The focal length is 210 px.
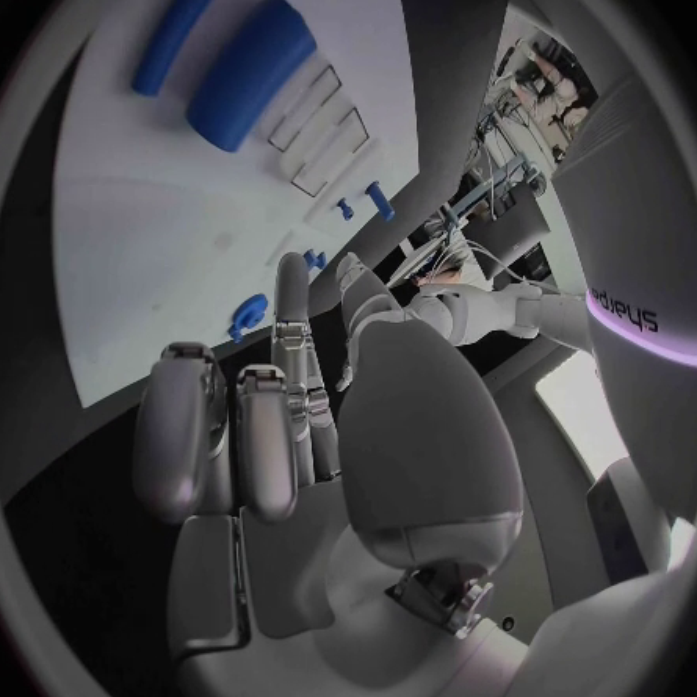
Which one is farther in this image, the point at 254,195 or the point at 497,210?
the point at 497,210

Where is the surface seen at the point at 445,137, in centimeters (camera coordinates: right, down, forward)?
(15.5, -27.2, 25.3)

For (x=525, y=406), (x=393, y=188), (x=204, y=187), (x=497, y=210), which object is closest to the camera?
(x=204, y=187)

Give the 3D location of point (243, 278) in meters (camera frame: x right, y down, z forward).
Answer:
(-0.127, -0.069, 0.232)

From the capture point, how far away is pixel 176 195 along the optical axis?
0.092 m

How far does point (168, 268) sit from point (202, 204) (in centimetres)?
5.0

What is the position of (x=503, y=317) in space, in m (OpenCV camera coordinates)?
(0.348, -0.058, 0.397)

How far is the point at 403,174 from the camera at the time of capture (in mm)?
285

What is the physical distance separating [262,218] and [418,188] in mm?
354

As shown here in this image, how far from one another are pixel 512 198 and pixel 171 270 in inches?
67.24

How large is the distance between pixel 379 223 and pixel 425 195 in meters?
0.144

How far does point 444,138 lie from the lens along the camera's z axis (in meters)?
0.256

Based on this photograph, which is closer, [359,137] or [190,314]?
[359,137]

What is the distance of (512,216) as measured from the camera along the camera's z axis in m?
1.042

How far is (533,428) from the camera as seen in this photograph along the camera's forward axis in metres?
1.659

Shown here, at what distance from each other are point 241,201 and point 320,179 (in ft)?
0.222

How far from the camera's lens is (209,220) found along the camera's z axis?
0.424ft

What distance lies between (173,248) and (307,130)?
118 millimetres

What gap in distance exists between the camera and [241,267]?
8.40 inches

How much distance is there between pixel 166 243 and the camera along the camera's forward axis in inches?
4.30

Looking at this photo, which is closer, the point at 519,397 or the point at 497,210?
the point at 497,210

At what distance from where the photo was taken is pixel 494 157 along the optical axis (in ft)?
4.194

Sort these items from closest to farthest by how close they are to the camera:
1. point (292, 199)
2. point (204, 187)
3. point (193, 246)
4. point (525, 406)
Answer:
point (204, 187)
point (193, 246)
point (292, 199)
point (525, 406)
